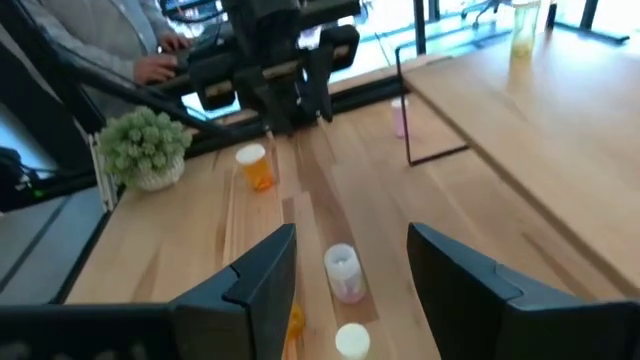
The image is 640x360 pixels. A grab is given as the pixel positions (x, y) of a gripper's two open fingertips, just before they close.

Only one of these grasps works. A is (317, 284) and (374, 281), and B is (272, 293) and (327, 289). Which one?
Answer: A

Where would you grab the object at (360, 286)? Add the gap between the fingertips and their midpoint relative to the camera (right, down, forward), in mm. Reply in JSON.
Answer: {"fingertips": [[320, 283], [370, 267]], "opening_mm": 54, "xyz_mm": [19, 97, 332]}

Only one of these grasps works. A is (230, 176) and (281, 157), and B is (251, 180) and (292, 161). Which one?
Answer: A

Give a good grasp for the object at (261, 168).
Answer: [[237, 175], [274, 159]]

